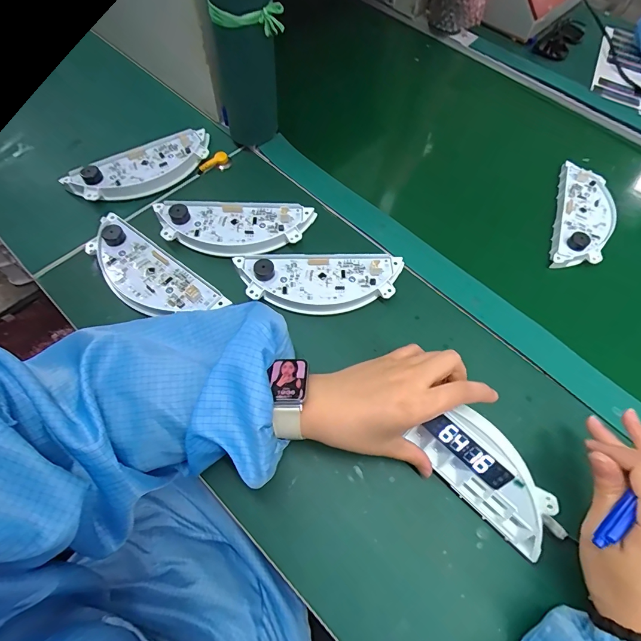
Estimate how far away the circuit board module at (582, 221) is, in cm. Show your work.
Endpoints: (570, 161), (557, 268)
Physical size ≈ 13.5 cm
Apparent size = √((570 − 557)² + (268 − 161)²) = 108 px
Focal length ≈ 370 px
Depth = focal length × physical size ÷ apparent size = 370 × 13.5 ÷ 108 = 46.2 cm
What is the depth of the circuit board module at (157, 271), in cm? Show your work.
Endpoints: (103, 216), (226, 306)
Physical size ≈ 15.8 cm
Apparent size = √((226 − 103)² + (306 − 216)²) = 152 px
Depth = focal length × physical size ÷ apparent size = 370 × 15.8 ÷ 152 = 38.5 cm
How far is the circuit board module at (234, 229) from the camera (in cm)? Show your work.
Endpoints: (155, 214), (316, 217)
Physical size ≈ 18.1 cm
Apparent size = √((316 − 155)² + (217 − 214)²) = 161 px
Depth = focal length × physical size ÷ apparent size = 370 × 18.1 ÷ 161 = 41.6 cm
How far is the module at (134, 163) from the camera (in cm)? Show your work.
Endpoints: (65, 189), (210, 138)
Physical size ≈ 18.9 cm
Apparent size = √((210 − 65)² + (189 − 138)²) = 154 px
Depth = focal length × physical size ÷ apparent size = 370 × 18.9 ÷ 154 = 45.4 cm
